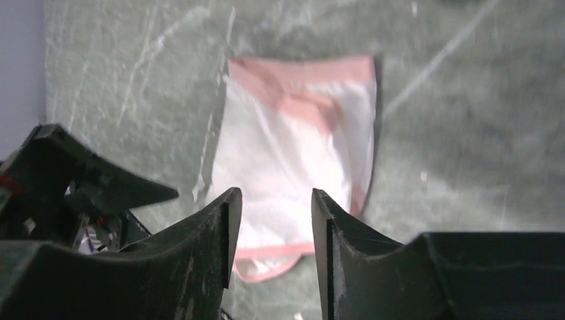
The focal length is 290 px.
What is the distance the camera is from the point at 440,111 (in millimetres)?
183

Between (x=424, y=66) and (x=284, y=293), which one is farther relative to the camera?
(x=284, y=293)

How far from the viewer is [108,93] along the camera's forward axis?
0.437 meters

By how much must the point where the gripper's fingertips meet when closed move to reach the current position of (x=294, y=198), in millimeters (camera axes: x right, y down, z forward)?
(11, 17, 110)

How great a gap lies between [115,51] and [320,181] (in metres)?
0.364

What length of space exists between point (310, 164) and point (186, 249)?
174 mm

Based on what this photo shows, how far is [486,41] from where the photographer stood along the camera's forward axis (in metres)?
0.164

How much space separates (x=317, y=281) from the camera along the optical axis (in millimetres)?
257

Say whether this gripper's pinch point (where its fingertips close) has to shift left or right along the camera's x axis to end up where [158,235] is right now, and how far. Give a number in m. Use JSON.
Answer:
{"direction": "left", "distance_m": 0.034}

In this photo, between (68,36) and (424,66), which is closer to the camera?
(424,66)

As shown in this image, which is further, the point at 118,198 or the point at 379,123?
the point at 118,198

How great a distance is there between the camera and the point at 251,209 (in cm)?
29.1

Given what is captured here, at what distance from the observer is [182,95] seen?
33.3cm

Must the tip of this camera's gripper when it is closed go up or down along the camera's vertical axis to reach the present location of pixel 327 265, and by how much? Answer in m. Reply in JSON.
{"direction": "down", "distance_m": 0.021}

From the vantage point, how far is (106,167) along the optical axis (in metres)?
0.264

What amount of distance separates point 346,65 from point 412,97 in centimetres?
5.4

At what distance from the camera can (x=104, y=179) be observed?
265 millimetres

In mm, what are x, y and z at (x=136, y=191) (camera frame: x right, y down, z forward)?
(-149, 32, 283)

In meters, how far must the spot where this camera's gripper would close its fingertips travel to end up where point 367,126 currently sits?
0.099

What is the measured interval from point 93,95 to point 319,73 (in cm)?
42.2

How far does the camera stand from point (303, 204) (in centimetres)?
25.4

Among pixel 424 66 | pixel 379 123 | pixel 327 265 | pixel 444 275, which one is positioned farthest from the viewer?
pixel 379 123

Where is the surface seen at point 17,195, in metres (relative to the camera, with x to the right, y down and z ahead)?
(-0.196, 0.027, 0.207)

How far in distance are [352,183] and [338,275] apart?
14.4 centimetres

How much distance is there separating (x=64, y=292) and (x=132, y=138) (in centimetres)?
42.3

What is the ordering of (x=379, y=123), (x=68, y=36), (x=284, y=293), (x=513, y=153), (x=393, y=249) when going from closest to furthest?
(x=393, y=249)
(x=513, y=153)
(x=379, y=123)
(x=284, y=293)
(x=68, y=36)

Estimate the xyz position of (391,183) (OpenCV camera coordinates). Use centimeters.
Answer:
(7.4, 1.8, 20.7)
